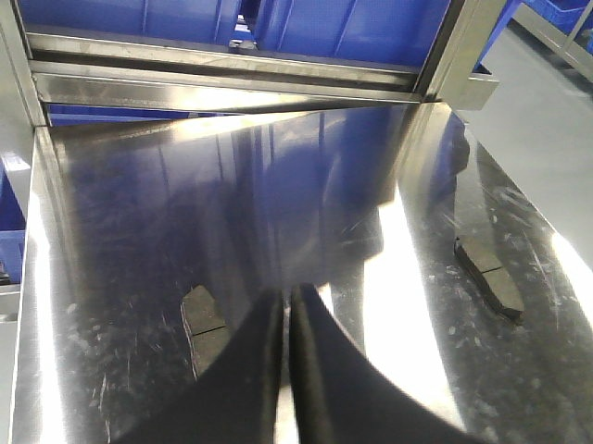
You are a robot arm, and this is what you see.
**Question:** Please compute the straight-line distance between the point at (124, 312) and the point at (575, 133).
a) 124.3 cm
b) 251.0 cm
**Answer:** b) 251.0 cm

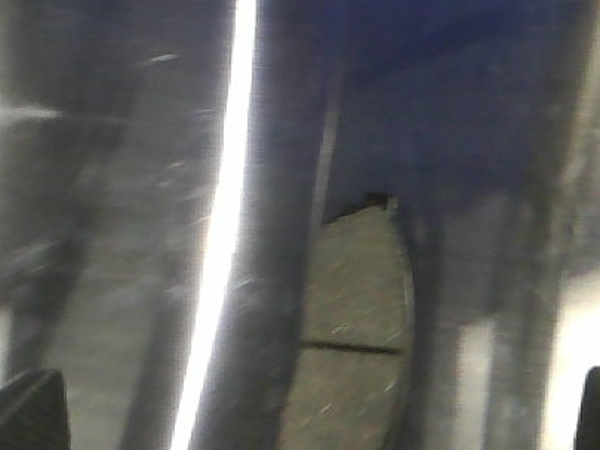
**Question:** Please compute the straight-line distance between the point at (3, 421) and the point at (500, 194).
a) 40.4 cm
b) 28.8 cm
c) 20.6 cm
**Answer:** c) 20.6 cm

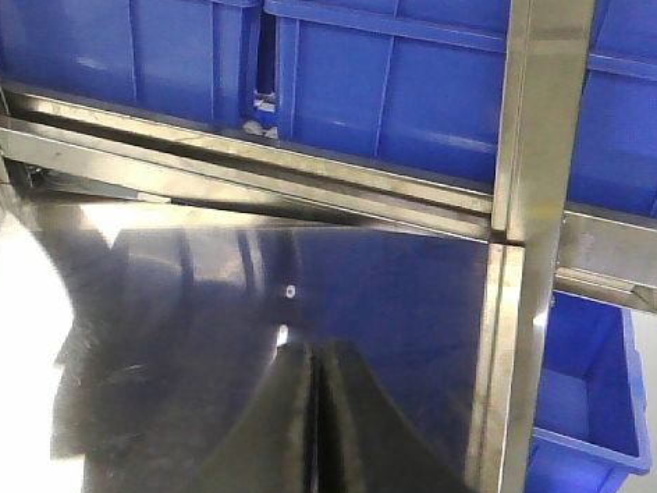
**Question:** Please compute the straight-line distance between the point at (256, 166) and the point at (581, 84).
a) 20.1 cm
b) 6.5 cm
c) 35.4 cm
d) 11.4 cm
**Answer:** c) 35.4 cm

